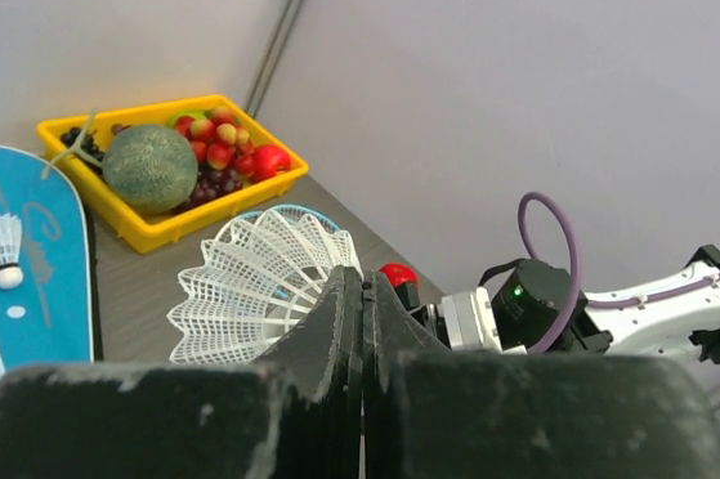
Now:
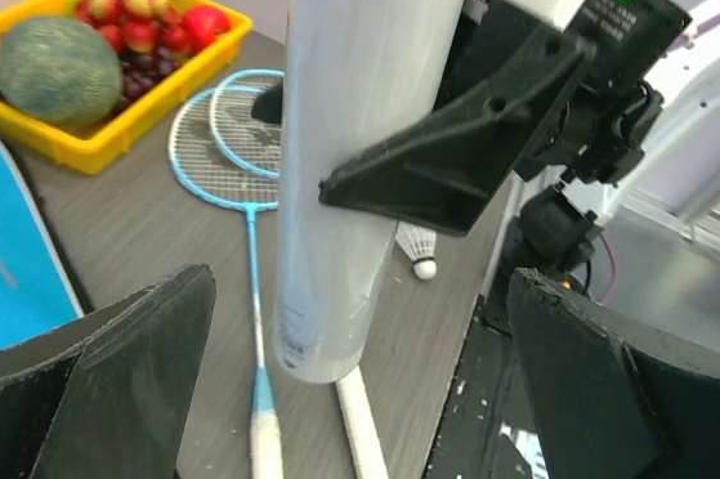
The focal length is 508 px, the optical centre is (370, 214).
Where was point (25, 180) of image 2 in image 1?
[88, 241]
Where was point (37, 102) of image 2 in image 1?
[127, 186]
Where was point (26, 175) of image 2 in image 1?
[91, 238]
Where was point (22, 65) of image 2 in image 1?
[129, 156]
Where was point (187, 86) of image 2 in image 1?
[240, 204]
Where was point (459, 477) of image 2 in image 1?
out of view
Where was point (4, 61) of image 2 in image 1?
[117, 150]
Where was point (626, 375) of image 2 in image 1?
on the gripper
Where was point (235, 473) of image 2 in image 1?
out of view
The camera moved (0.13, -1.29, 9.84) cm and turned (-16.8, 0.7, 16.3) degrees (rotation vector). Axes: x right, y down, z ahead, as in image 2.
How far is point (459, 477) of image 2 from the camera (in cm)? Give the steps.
In image 1: out of view, so can't triangulate
Depth ≈ 47.6 cm
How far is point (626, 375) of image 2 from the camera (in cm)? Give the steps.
In image 1: it moves with the camera, so can't triangulate
Depth ≈ 8.3 cm
